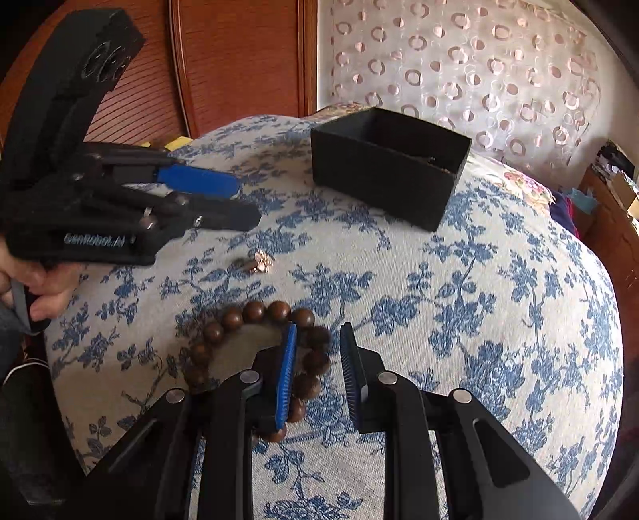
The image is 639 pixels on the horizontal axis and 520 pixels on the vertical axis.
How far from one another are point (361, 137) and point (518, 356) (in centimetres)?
26.6

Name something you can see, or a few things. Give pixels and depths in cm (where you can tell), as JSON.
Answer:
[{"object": "brown bead bracelet", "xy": [256, 352]}, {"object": "black box", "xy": [389, 164], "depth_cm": 16.7}, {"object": "charm", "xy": [262, 260], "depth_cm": 16.1}, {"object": "floral bedspread", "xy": [499, 320], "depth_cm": 13.4}]

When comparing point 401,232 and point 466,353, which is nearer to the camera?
point 466,353

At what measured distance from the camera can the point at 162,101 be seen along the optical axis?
0.581m

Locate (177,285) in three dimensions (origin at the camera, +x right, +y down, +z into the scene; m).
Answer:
(-0.101, 0.011, 0.156)

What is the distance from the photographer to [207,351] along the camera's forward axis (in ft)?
0.389

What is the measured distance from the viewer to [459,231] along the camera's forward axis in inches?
7.44

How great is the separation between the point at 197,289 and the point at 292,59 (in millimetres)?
1326

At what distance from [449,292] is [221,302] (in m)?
0.151

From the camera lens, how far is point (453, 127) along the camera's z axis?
1504mm

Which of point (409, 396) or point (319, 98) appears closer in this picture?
point (409, 396)

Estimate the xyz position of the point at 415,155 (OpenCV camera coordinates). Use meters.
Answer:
(0.114, -0.134, 0.251)

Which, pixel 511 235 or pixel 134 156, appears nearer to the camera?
pixel 134 156

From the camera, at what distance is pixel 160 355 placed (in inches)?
4.82

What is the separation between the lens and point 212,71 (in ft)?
2.115

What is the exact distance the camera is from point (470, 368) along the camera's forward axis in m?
0.116

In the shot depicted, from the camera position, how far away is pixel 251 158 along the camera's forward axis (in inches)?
10.76

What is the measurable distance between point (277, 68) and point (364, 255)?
1.219m
